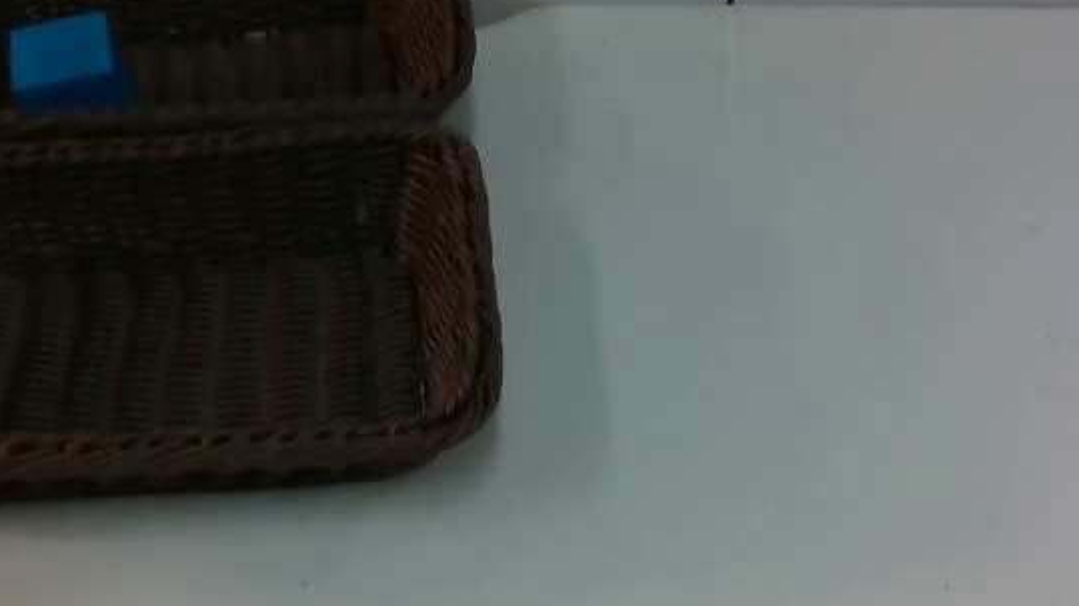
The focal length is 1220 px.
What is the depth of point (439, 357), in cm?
51.5
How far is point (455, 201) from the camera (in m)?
0.53
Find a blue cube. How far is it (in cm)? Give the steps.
Position in the image: (65, 59)
Edges: (8, 64), (128, 60)
Apparent size = √((128 − 8)² + (64 − 60)²) = 120 px
Actual size ≈ 5.7 cm
Depth = focal length × actual size / apparent size = 1220 × 5.7 / 120 = 58.0 cm
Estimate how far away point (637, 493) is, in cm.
49.6
